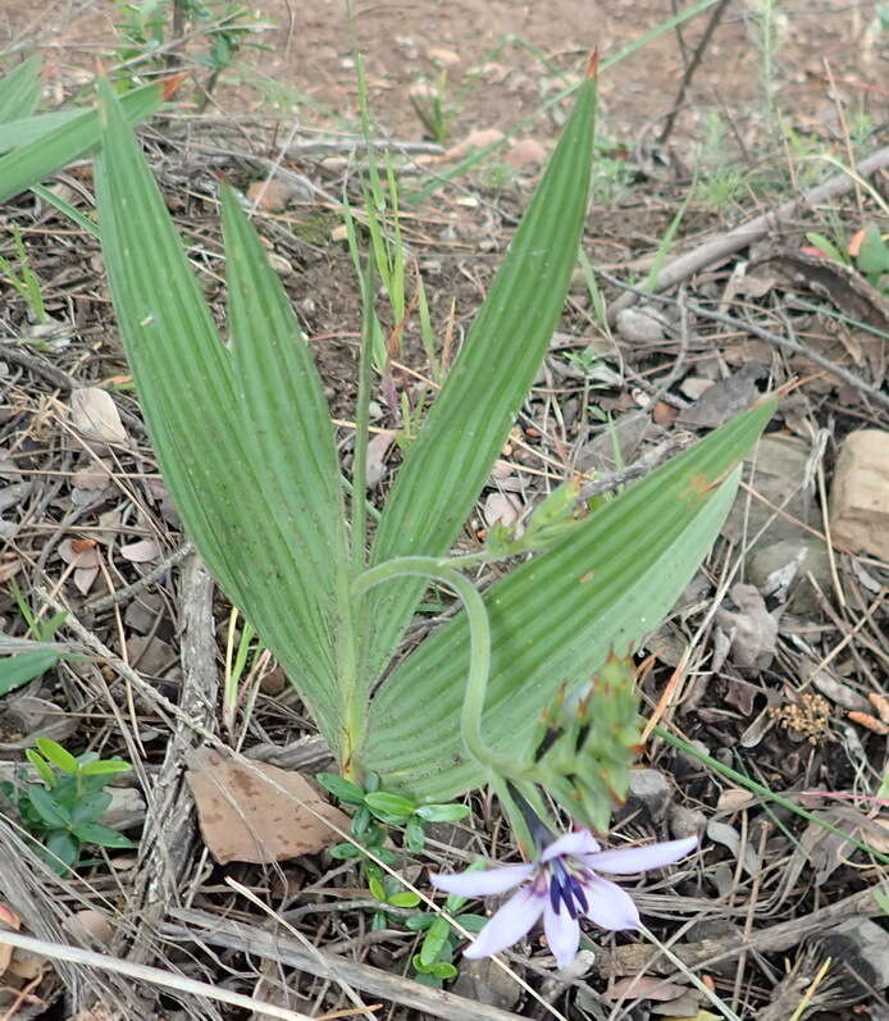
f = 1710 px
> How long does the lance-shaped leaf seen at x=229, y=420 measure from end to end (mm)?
145
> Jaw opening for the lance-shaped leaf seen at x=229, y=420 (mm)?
36
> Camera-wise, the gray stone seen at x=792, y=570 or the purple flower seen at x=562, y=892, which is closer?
purple flower
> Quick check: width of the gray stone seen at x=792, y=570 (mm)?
21
